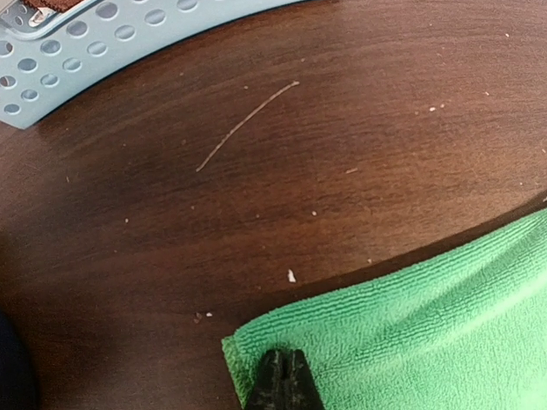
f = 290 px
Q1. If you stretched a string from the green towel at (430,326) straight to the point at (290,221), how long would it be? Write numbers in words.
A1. six centimetres

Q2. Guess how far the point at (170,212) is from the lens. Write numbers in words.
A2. eleven centimetres

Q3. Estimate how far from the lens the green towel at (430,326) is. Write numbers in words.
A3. nine centimetres

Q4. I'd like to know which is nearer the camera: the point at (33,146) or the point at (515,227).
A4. the point at (515,227)

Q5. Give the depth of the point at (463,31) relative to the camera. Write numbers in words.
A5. eleven centimetres

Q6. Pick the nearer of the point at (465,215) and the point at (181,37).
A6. the point at (465,215)

